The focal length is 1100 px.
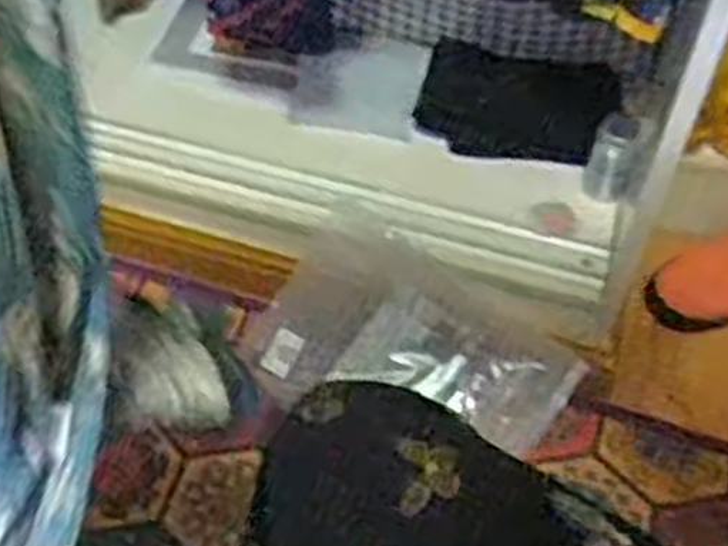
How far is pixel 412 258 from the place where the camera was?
3.771 feet

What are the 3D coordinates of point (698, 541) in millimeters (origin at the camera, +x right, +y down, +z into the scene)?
(314, 254, 1139)

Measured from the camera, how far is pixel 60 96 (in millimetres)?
309

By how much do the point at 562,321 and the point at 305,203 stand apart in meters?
0.287

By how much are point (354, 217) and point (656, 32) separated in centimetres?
36.5

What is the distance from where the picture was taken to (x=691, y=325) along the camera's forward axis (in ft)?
4.173

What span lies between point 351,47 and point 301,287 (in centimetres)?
32.2

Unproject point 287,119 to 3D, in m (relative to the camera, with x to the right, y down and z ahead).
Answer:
(-0.086, -0.172, 1.218)

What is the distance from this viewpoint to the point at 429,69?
1305 millimetres

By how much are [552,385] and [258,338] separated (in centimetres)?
30.4

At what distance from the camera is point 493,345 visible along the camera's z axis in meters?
1.156

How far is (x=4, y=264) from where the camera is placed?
0.980ft

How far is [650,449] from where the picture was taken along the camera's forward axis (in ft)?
3.882

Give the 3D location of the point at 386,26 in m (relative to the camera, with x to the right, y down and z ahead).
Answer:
(0.025, -0.282, 1.258)

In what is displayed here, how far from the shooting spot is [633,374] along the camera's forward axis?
1198 millimetres

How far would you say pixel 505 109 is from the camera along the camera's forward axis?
1.345 metres
